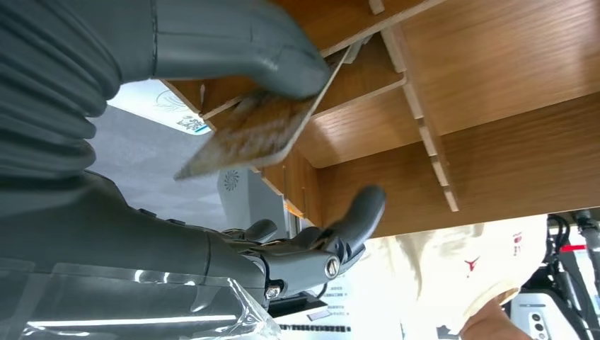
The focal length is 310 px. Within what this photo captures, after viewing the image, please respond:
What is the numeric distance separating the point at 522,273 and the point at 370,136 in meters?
0.887

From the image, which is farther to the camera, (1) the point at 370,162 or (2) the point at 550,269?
(2) the point at 550,269

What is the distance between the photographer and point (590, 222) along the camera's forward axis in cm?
149.1

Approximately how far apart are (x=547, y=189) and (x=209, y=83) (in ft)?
0.638

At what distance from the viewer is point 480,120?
193 mm

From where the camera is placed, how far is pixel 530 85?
0.557 feet

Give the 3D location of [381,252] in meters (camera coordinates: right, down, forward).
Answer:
(0.175, 0.169, 0.652)

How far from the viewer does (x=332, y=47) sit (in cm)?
11.7

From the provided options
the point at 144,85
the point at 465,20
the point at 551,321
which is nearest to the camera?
the point at 465,20

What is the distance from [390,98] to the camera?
0.191 m

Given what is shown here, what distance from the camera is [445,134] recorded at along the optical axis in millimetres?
206

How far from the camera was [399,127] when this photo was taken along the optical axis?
0.208 m

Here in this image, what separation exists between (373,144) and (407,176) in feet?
0.109

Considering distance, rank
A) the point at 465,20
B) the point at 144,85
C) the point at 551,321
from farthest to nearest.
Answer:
the point at 551,321
the point at 144,85
the point at 465,20

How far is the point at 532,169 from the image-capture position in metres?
0.175

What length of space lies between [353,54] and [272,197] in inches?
45.58

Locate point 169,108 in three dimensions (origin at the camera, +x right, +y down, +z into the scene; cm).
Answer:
(-10.3, -5.1, 24.1)

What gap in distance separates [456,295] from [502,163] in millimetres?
664

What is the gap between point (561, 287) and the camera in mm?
1489

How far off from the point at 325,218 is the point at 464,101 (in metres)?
0.126

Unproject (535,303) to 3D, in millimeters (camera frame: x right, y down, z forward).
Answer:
(1132, 621, 1441)

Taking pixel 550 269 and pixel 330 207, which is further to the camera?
pixel 550 269

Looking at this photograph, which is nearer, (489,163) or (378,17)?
(378,17)
